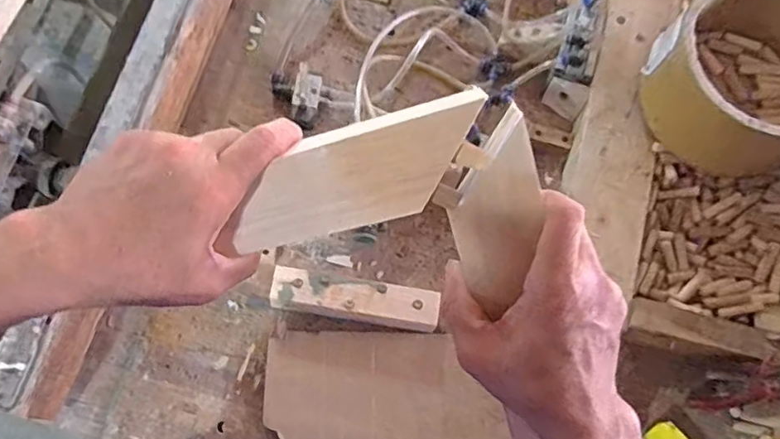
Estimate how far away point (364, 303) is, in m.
0.70
